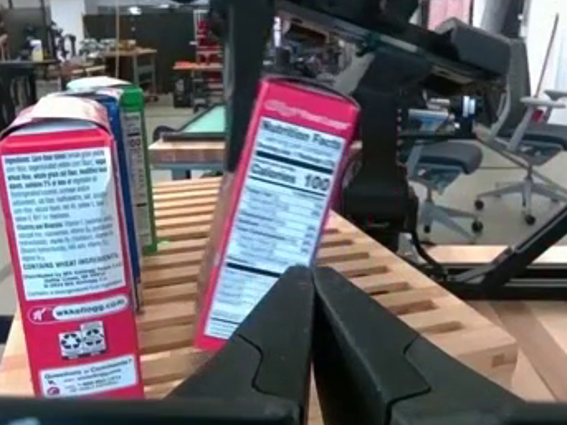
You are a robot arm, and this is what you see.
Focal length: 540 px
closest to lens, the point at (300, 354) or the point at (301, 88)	point at (300, 354)
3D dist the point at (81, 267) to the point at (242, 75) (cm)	10.3
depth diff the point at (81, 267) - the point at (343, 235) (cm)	-22.7
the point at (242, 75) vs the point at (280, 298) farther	point at (242, 75)
